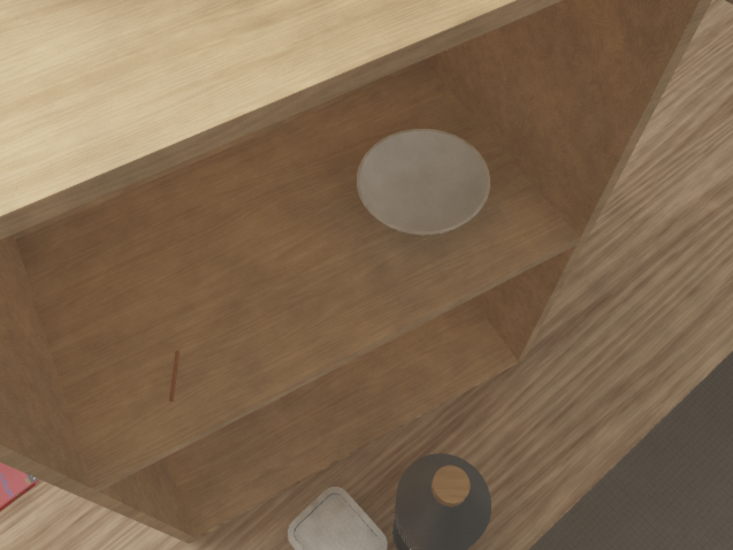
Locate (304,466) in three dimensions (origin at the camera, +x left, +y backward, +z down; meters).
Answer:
(0.082, -0.807, 0.253)

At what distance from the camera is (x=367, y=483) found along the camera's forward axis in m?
0.806

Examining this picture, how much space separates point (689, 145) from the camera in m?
1.075

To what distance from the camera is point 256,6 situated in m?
0.302

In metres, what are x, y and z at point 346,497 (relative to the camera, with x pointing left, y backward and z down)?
(0.025, -0.787, 0.286)

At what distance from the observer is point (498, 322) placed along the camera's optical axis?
87.5 cm

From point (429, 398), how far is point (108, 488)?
0.446 metres

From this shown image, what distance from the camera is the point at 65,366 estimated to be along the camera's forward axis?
0.547m

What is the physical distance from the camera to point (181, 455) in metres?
0.818

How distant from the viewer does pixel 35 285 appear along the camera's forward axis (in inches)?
23.23

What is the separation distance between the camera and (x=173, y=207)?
633 millimetres

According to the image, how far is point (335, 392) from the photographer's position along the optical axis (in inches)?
33.73

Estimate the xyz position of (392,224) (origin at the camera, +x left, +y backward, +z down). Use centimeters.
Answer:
(-2.4, -57.6, -4.6)

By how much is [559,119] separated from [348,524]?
0.543 meters

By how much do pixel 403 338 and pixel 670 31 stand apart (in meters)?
0.566
